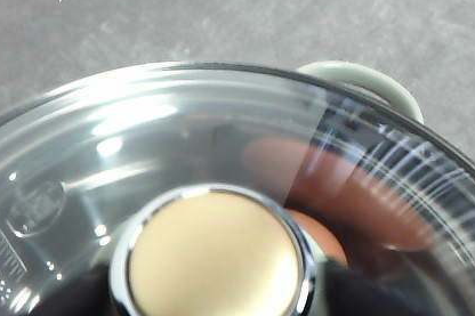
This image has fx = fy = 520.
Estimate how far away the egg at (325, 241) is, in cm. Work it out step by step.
Physical size ≈ 3.3 cm
Opposite edges: (294, 210), (348, 263)
Size in pixels = √((348 − 294)² + (263 − 210)²) = 76 px
Depth = focal length × physical size / size in pixels = 520 × 3.3 / 76 = 22.6 cm
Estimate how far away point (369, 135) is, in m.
0.214
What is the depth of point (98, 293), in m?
0.114
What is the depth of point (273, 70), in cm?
22.3
